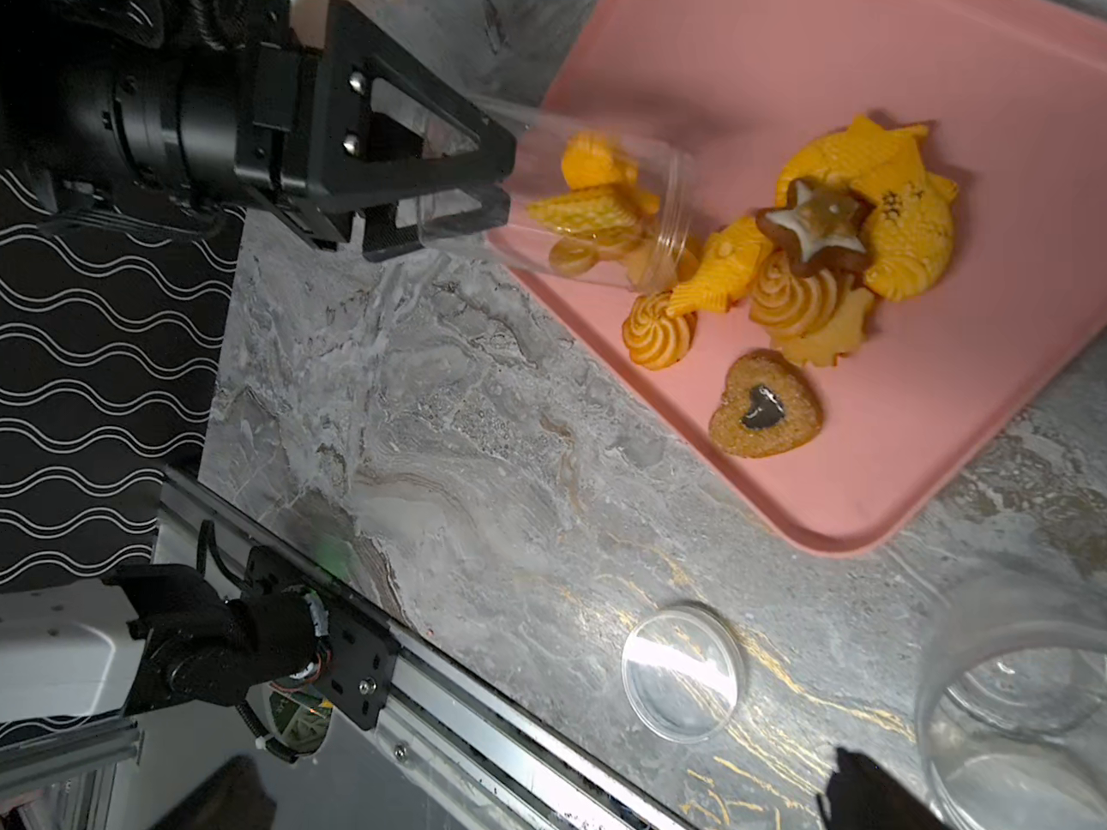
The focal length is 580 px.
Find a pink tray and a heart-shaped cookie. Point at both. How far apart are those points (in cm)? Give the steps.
Pink tray: at (1095, 140), depth ≈ 22.8 cm
Heart-shaped cookie: at (769, 415), depth ≈ 28.2 cm
Gap in the image plane ≈ 14.6 cm
Depth gap = 28.2 - 22.8 = 5.4 cm
Straight-line distance = sqrt(gap in the image plane^2 + depth gap^2) = sqrt(14.6^2 + 5.4^2) = 15.6 cm
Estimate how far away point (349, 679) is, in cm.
44.7
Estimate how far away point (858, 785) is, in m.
0.09
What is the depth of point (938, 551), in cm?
25.3
